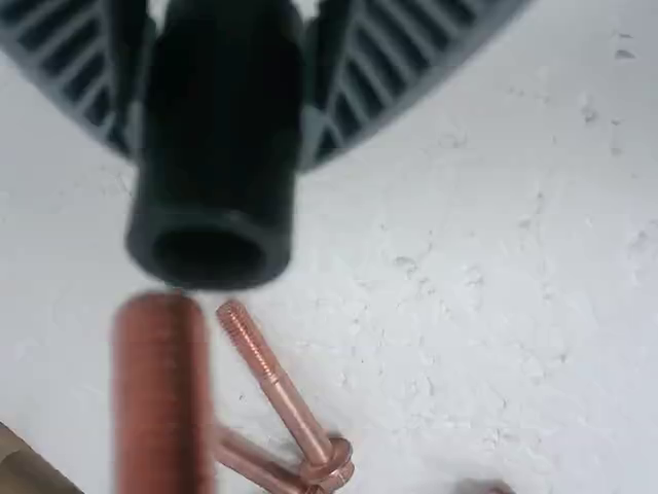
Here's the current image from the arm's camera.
How far away from the viewer does the surface at (362, 250) sit, in millimetres? Digits only. 242
